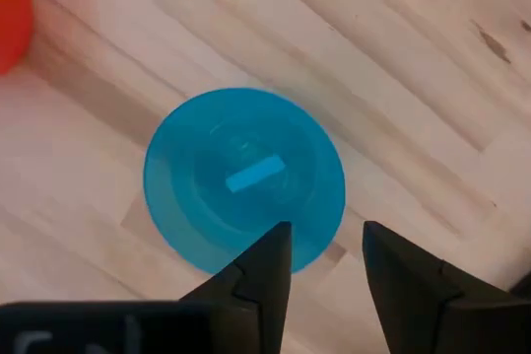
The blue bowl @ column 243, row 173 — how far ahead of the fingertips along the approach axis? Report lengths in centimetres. ~11.7 centimetres
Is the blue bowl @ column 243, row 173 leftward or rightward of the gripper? left
